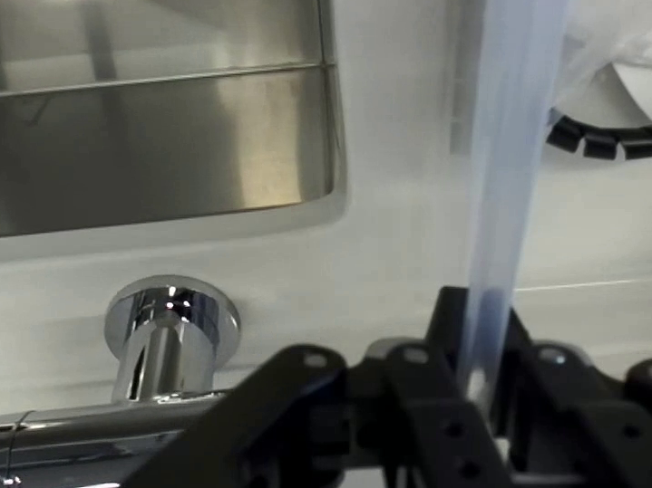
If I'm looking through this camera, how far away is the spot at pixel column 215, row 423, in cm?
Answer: The camera is separated from the spot at pixel column 215, row 423 by 10.5 cm.
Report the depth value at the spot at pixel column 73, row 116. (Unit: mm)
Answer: The distance from the camera to the spot at pixel column 73, row 116 is 389 mm.
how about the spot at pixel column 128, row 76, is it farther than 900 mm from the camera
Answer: No.
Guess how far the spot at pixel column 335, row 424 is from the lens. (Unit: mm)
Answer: The z-distance from the camera to the spot at pixel column 335, row 424 is 110 mm.
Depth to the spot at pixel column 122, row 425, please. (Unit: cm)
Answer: The z-distance from the camera to the spot at pixel column 122, row 425 is 21.4 cm.
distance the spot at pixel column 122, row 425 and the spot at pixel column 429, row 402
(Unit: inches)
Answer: The real-world distance between the spot at pixel column 122, row 425 and the spot at pixel column 429, row 402 is approximately 5.5 in.
